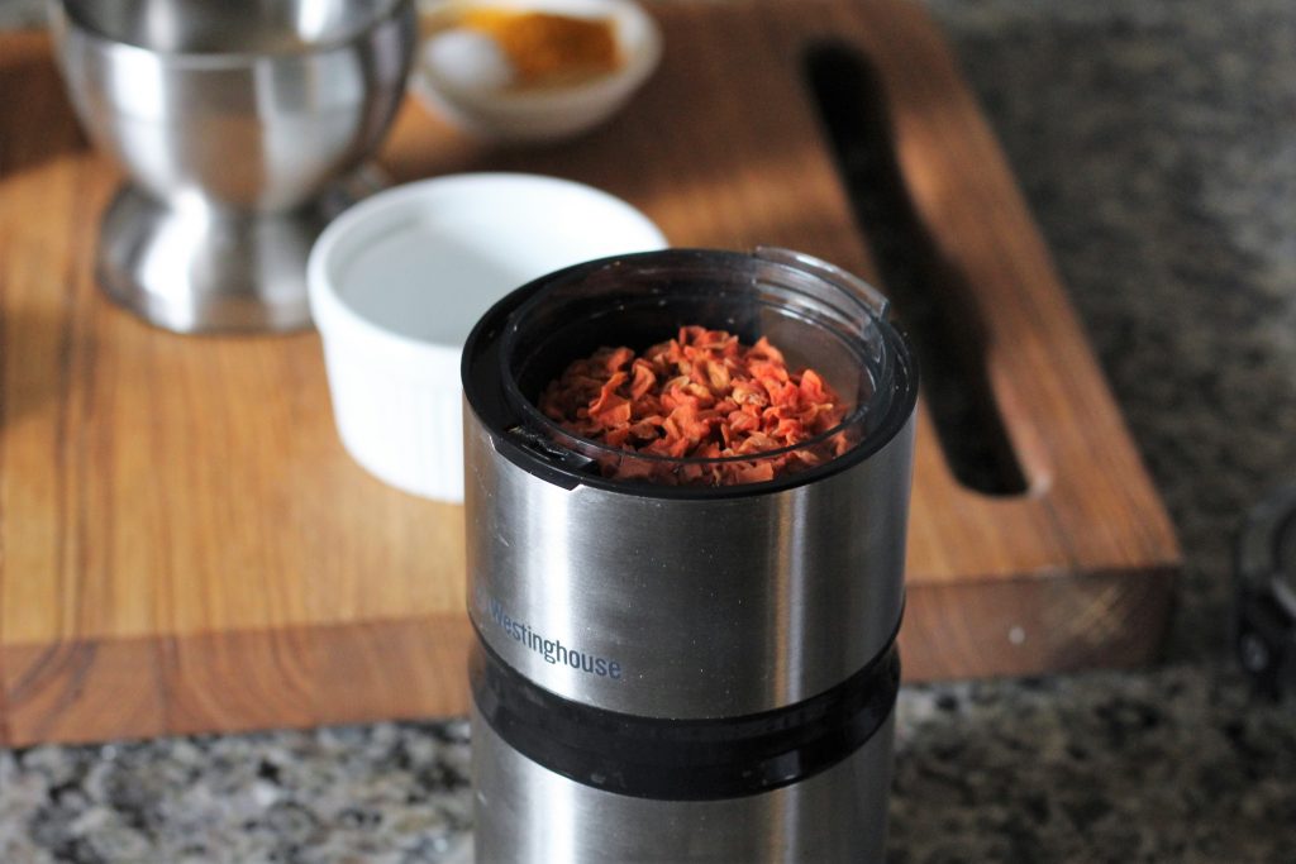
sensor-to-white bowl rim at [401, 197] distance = 74.6 cm.
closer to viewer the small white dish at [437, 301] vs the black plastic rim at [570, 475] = The black plastic rim.
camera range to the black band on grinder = 53.8 cm.
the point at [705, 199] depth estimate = 84.4 cm.
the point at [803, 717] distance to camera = 54.4 cm.
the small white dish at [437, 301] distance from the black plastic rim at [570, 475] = 24.6 cm.
